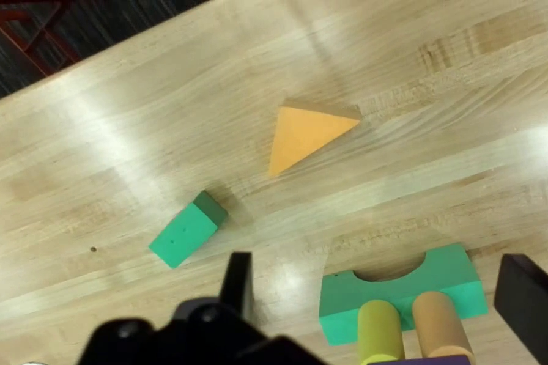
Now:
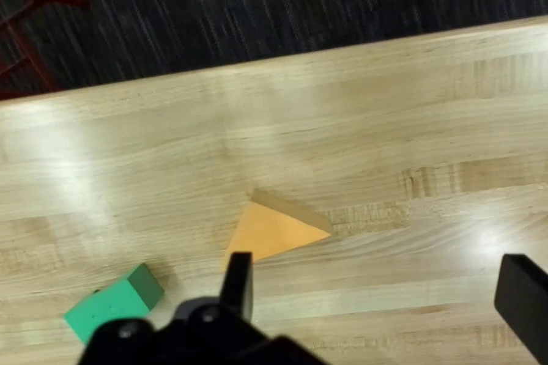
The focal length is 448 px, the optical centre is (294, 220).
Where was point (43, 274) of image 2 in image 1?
[124, 218]
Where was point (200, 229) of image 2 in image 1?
[245, 148]
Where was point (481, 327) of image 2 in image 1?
[527, 186]
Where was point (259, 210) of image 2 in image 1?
[291, 113]
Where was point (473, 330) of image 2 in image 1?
[520, 190]
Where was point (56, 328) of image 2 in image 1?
[147, 262]
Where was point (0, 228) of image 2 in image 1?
[82, 185]
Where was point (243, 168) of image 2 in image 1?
[270, 81]
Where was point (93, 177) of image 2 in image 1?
[144, 122]
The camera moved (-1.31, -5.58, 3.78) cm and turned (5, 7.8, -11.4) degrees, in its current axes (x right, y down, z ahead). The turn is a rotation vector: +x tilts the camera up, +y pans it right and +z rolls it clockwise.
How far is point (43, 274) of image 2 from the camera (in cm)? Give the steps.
In image 1: (124, 218)
Lens distortion: small
Corrected for the turn = (124, 218) rotated by (-5, -7.8, 11.4) degrees = (50, 216)
Parallax in y = 216 - 274 = -58 px
Pixels from centre = 216 - 220 = -4 px
Depth = (focal length * move down - pixels from centre * move ahead) / parallax = (448 * (-5.58) - (-4) * 3.78) / (-58) = (-2499.84 - (-15.12)) / (-58) = -2484.72 / (-58) = 42.8 cm
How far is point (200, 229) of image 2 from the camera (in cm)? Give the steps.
In image 1: (245, 148)
Lens distortion: small
Corrected for the turn = (245, 148) rotated by (-5, -7.8, 11.4) degrees = (195, 172)
Parallax in y = 172 - 229 = -57 px
Pixels from centre = 172 - 220 = -48 px
Depth = (focal length * move down - pixels from centre * move ahead) / parallax = (448 * (-5.58) - (-48) * 3.78) / (-57) = (-2499.84 - (-181.44)) / (-57) = -2318.4 / (-57) = 40.7 cm
